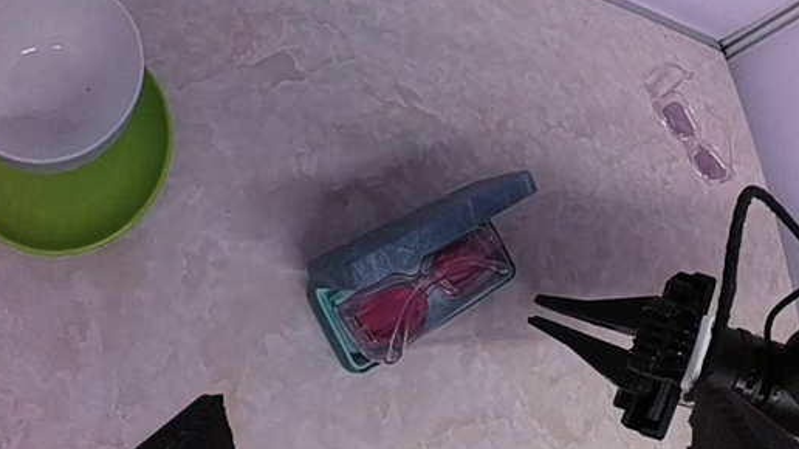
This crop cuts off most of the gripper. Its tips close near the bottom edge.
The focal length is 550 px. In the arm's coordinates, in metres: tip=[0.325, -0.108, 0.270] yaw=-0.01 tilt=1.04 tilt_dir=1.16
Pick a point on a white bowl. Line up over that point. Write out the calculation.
White bowl: pixel (48, 51)
Where the gripper would land: (226, 406)
Offset right in the picture ≈ -0.154 m
Offset up in the picture ≈ 0.187 m
Picture right, in the arm's axes = (cos(yaw), sin(yaw)) = (cos(-0.01), sin(-0.01)) = (1.000, -0.010)
Picture up, in the arm's axes = (-sin(yaw), cos(yaw)) = (0.010, 1.000)
Move = offset right × picture right + offset up × picture up = -0.154 × (1.000, -0.010) + 0.187 × (0.010, 1.000) = (-0.152, 0.189) m
New position = tip + move = (0.325, -0.108) + (-0.152, 0.189) = (0.173, 0.081) m
Length of the move = √((-0.152)² + 0.189²) = 0.243 m
Lined up to begin with (within 0.02 m)? 0.243 ≥ 0.02, so no
